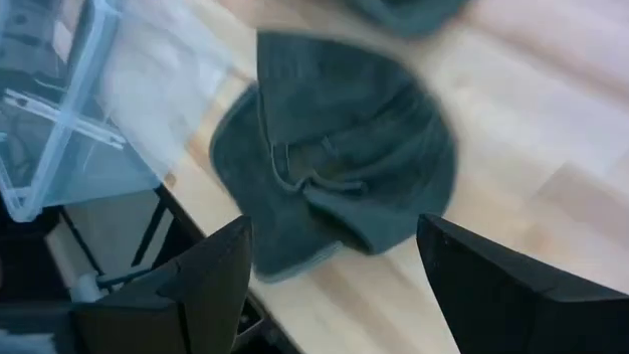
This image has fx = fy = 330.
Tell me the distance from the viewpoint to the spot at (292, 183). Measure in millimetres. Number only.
307

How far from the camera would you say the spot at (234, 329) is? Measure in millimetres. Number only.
89

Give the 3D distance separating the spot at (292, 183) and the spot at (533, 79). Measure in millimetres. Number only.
203

